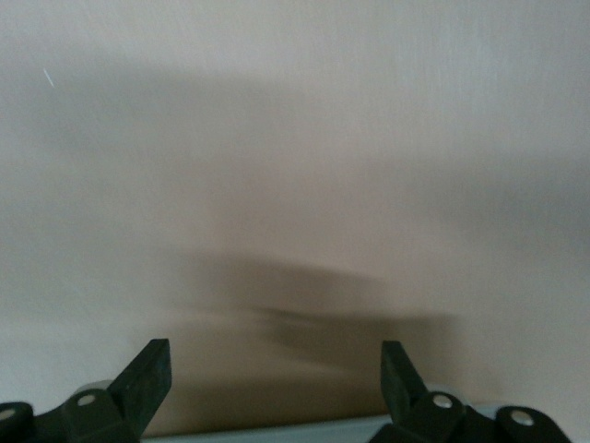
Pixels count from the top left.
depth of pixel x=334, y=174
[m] 0.162 meters, roughly.
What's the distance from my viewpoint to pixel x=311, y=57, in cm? Roughly 14.5 centimeters from the viewpoint.
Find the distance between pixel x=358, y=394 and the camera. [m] About 0.209 meters.
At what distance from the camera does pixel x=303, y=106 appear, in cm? 15.2 centimeters, roughly.
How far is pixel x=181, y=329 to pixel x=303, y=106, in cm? Roughly 13.6 centimeters in a straight line.
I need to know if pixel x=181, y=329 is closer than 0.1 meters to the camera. No.
